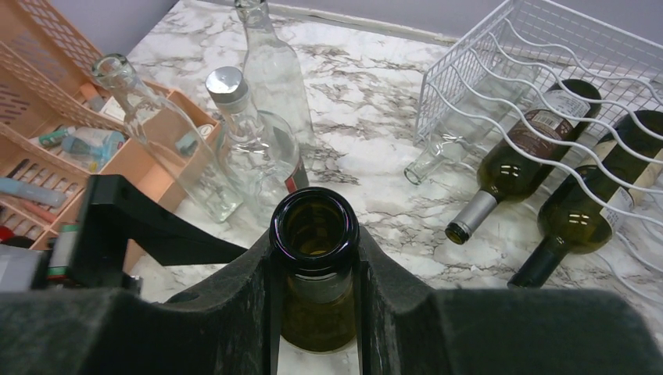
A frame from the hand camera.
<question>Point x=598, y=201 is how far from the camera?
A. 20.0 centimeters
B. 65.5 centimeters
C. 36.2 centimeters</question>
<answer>C.</answer>
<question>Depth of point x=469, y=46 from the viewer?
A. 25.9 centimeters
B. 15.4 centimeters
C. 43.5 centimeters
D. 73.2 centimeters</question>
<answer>C.</answer>
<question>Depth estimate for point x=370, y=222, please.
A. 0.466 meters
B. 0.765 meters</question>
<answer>A.</answer>
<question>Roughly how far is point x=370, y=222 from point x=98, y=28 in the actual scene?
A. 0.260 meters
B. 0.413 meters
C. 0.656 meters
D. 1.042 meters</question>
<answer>C.</answer>
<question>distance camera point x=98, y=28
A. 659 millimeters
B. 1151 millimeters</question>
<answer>A.</answer>
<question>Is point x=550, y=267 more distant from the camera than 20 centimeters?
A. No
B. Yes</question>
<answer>B.</answer>
